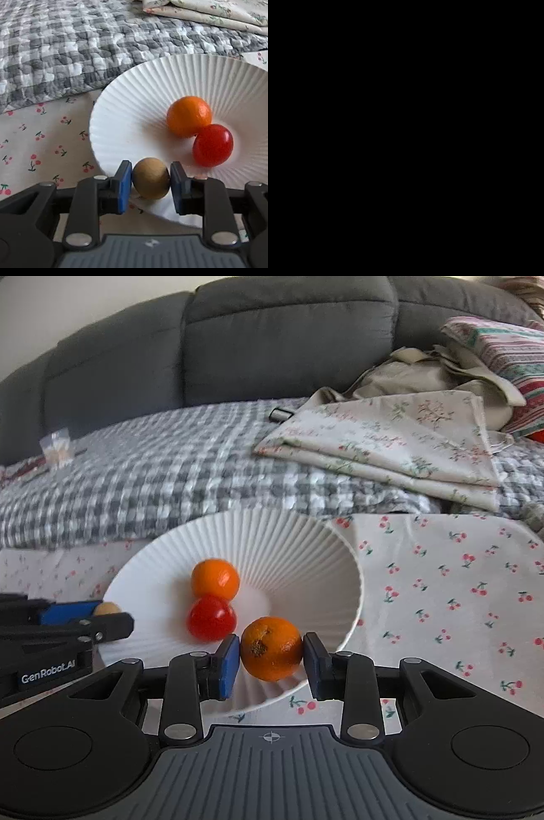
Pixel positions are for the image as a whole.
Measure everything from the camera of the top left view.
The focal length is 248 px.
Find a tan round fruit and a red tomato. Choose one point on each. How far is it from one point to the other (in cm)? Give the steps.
Tan round fruit: at (151, 182), depth: about 13.1 cm
Red tomato: at (212, 144), depth: about 20.0 cm
Offset across the image: about 5.2 cm
Depth offset = 20.0 - 13.1 = 6.9 cm
Total distance = sqrt(offset across the image^2 + depth offset^2) = sqrt(5.2^2 + 6.9^2) = 8.6 cm
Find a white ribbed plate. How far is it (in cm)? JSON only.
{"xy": [264, 84], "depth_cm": 26.1}
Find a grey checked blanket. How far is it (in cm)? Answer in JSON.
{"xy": [21, 51], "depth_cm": 28.5}
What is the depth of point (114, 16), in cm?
35.6
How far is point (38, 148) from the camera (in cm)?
23.4
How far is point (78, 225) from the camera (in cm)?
6.7
